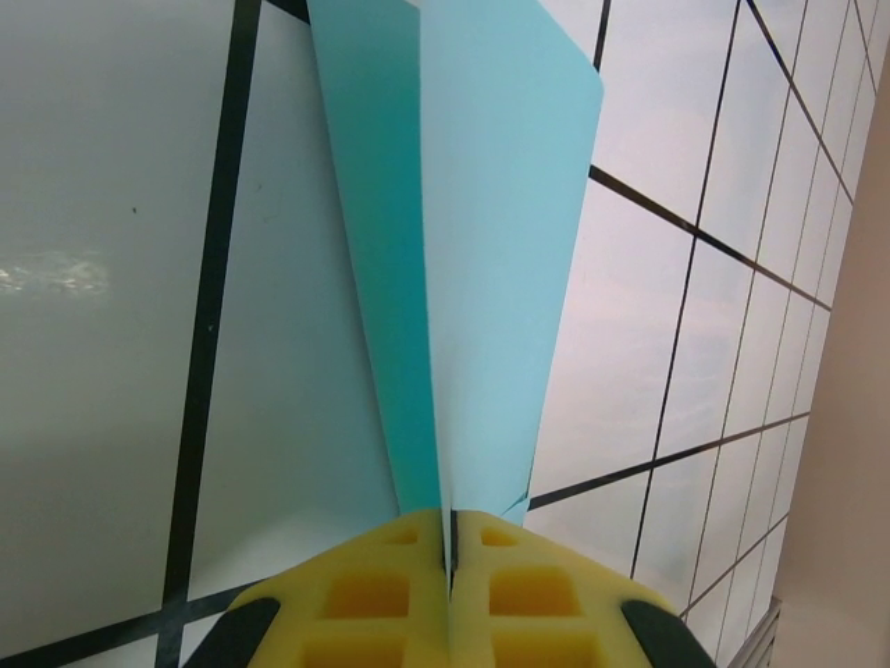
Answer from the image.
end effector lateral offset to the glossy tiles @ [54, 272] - 51 mm to the left
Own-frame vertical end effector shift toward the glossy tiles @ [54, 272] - up
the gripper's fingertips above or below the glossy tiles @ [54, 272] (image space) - below
